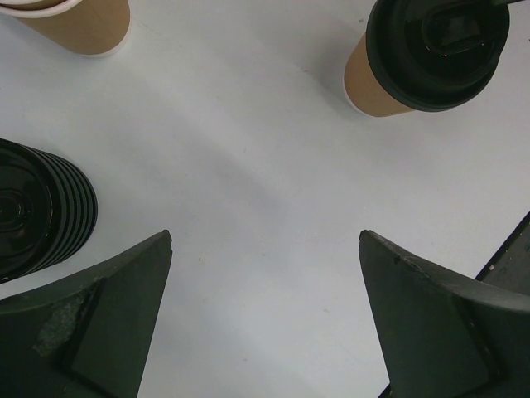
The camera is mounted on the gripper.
**Splitting the image down the middle and listing items per half, on which half's list, left or right, does the cup appear?**
Right

**If the cup and the round black lid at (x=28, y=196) were packed in a box in reverse order from how the photo shows them, which side would the cup be on, right or left?**
Left

**Would telling the robot to swing its gripper leftward in the camera frame send it toward it or away from it, with respect to the round black lid?**
Toward it

**Which side of the photo, bottom or top, should a crop start from so that the cup disappears before the round black lid?**
Top

**With a dark bar growing down from the image's top, would the round black lid stay uncovered longer than the cup?**
Yes

